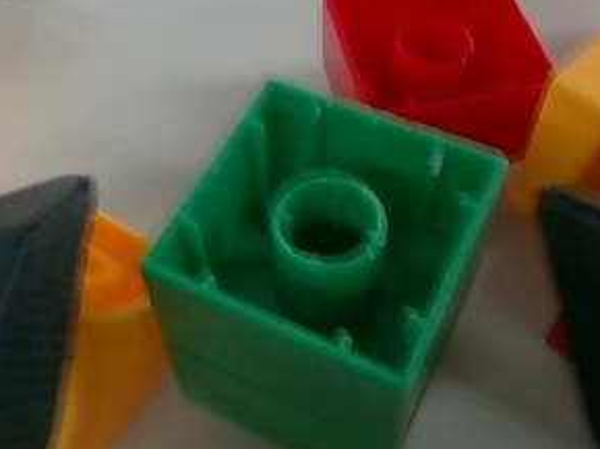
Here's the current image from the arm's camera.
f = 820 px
The depth of the spot at <135, 307> is 11 cm.
The depth of the green block near <323, 284> is 10 cm.
The depth of the spot at <230, 189> is 11 cm.
The depth of the spot at <466, 255> is 10 cm.
The depth of the spot at <379, 251> is 11 cm.
The depth of the spot at <243, 315> is 9 cm.
Comparing how far the spot at <207, 83> and the spot at <572, 303> are from the camera, the nearer is the spot at <572, 303>.
The spot at <207, 83> and the green block near <323, 284> are 7 cm apart.
